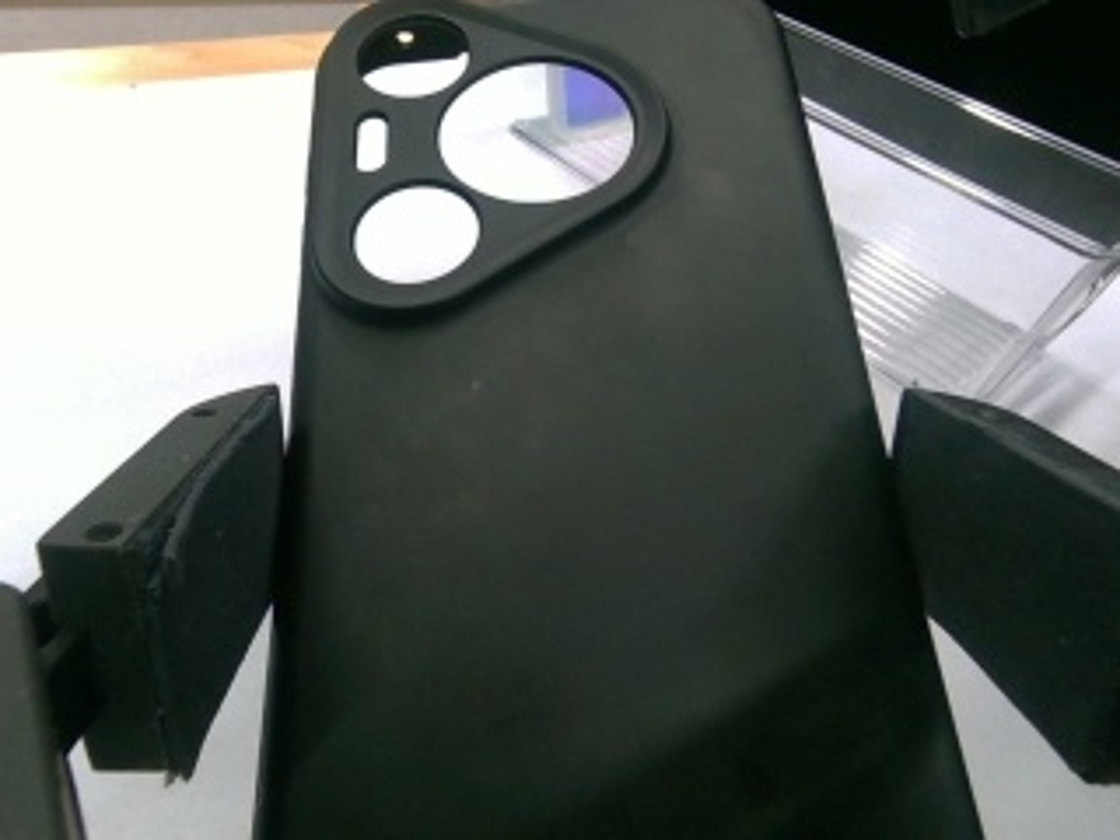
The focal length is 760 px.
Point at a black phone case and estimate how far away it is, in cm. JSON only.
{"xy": [603, 649], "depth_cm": 8.5}
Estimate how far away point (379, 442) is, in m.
0.095
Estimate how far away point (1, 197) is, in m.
0.265
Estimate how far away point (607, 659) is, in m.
0.084
